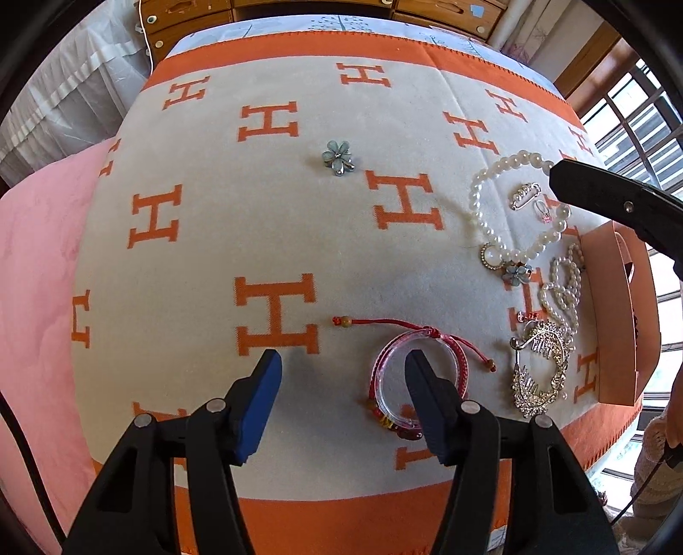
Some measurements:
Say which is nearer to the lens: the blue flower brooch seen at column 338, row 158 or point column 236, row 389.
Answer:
point column 236, row 389
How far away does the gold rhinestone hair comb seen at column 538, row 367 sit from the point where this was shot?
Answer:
about 14.9 centimetres
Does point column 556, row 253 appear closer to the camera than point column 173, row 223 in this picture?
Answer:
no
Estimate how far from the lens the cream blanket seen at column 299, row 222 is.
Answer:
about 15.3 centimetres
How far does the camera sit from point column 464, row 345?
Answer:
about 14.8 centimetres
